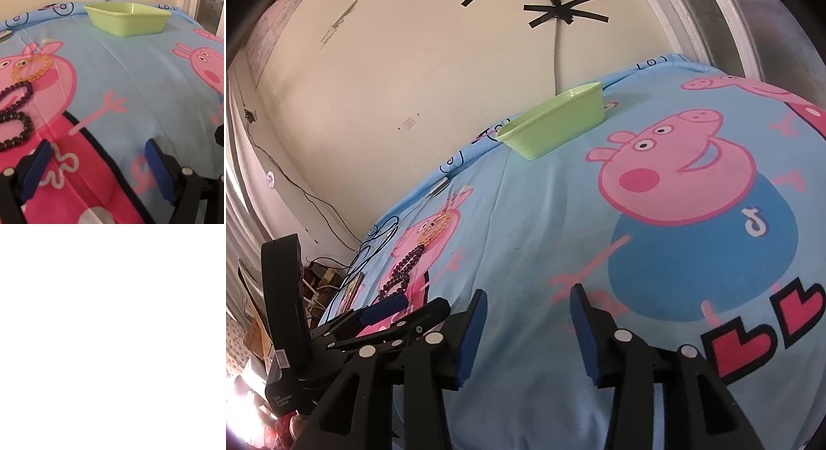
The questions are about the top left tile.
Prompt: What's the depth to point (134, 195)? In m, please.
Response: 0.097 metres.

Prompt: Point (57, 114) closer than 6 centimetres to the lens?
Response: Nope.

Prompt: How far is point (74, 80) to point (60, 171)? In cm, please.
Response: 11.0 centimetres.

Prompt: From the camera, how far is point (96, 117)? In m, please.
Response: 0.139 metres.

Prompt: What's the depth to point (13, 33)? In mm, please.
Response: 311 millimetres.

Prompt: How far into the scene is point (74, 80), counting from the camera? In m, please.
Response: 0.172 metres.

